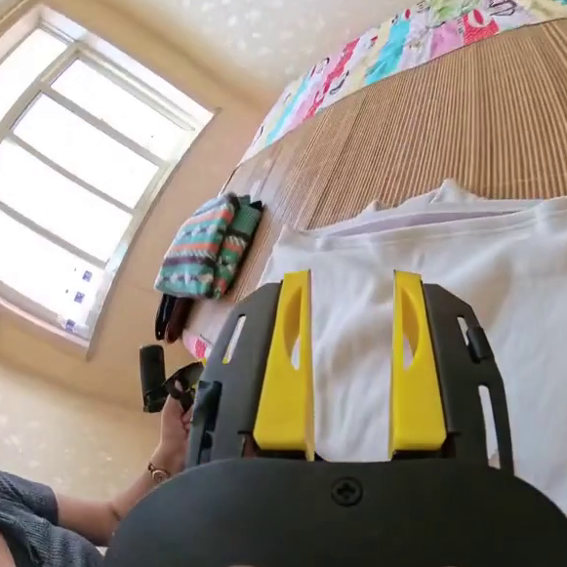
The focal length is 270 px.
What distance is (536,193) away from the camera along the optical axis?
0.733ft

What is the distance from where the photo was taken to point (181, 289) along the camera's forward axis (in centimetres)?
80.8

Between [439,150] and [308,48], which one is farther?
[308,48]

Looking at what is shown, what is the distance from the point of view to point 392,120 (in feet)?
1.767

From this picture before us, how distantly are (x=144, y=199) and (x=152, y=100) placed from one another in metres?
0.868

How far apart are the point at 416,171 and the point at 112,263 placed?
2.016 m

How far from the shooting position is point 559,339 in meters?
0.156

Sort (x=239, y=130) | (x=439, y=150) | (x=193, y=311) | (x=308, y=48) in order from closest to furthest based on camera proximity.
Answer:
(x=439, y=150) < (x=193, y=311) < (x=308, y=48) < (x=239, y=130)

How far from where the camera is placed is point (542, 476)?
0.395 feet

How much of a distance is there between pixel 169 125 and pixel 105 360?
186.6cm

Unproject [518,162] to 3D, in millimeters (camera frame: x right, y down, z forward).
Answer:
(308, -169, 254)

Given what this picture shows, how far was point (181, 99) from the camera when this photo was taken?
1889mm

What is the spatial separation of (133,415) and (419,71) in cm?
243.1

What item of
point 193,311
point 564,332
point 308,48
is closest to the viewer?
point 564,332

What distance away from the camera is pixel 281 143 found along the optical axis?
43.58 inches

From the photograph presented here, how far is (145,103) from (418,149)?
2396 millimetres

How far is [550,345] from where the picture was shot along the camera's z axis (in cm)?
16.1

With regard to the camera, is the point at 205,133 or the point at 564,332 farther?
the point at 205,133

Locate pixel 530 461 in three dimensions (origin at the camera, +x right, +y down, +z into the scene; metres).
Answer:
(0.196, 0.155, 0.135)

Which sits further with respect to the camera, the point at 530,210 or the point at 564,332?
the point at 530,210

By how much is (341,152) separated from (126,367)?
1.886m

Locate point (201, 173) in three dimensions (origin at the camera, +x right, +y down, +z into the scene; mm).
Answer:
(-632, -801, 1927)

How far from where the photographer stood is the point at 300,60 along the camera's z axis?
60.29 inches
